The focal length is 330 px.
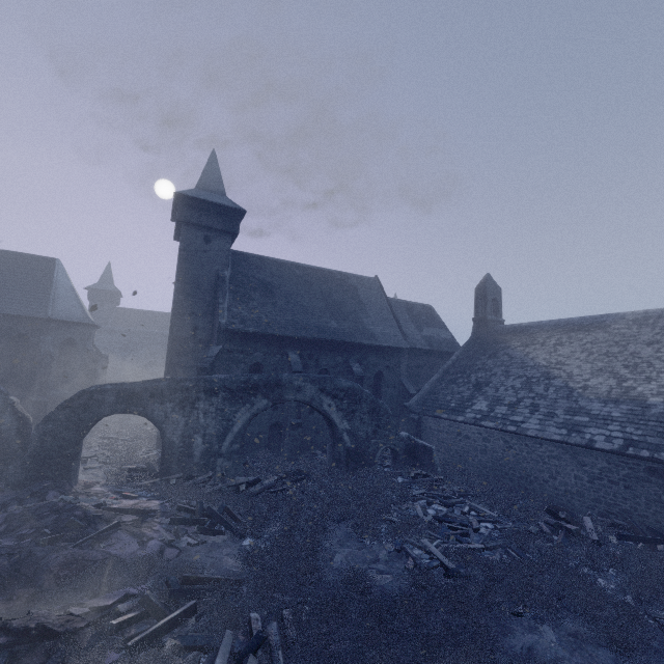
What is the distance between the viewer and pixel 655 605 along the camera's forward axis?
24.8 feet

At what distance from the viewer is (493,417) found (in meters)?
17.0

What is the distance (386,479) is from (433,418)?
260 inches

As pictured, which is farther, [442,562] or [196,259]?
[196,259]

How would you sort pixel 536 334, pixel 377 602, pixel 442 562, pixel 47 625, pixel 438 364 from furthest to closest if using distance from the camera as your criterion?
1. pixel 438 364
2. pixel 536 334
3. pixel 442 562
4. pixel 377 602
5. pixel 47 625

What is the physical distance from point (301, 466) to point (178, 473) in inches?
215

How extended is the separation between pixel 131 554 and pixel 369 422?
37.0ft

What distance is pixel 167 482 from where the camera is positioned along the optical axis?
13.0m

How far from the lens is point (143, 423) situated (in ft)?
82.9

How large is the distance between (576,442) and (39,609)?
16.7 meters

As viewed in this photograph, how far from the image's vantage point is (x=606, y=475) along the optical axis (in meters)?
12.3

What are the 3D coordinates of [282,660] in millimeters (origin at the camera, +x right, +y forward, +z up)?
(-811, 5461, -5401)

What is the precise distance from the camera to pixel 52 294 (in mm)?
22953

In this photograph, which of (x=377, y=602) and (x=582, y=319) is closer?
(x=377, y=602)

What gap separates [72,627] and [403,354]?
2130 centimetres

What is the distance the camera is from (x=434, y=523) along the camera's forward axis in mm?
11211

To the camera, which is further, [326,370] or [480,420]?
[326,370]

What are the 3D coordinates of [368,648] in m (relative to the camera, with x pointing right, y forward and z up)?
(0.67, 6.04, -5.76)

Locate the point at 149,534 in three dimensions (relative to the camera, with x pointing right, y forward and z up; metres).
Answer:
(-5.20, 9.48, -5.79)

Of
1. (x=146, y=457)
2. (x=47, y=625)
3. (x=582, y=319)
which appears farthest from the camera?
(x=582, y=319)

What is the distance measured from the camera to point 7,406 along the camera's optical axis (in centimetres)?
1275

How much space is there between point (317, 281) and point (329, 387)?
1095 centimetres

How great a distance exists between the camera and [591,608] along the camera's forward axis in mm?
7414
